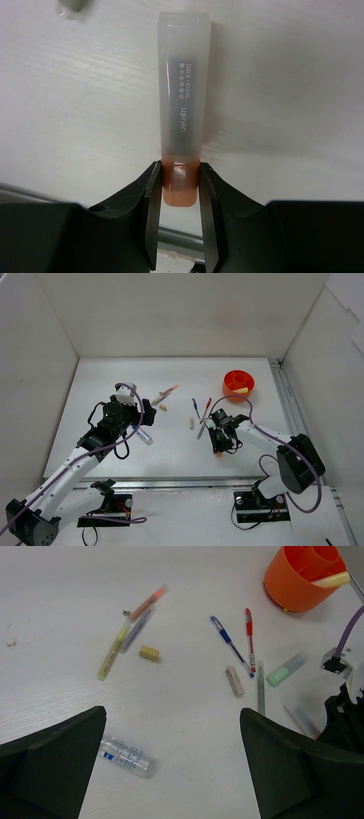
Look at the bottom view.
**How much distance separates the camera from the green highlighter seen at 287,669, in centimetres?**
Maybe 44.8 cm.

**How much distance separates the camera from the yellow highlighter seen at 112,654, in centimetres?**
Maybe 38.3 cm.

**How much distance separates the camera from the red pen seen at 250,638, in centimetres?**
Maybe 46.1 cm.

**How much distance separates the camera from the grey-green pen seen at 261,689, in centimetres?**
Maybe 42.6 cm.

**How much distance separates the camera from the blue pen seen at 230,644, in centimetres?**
Maybe 44.5 cm.

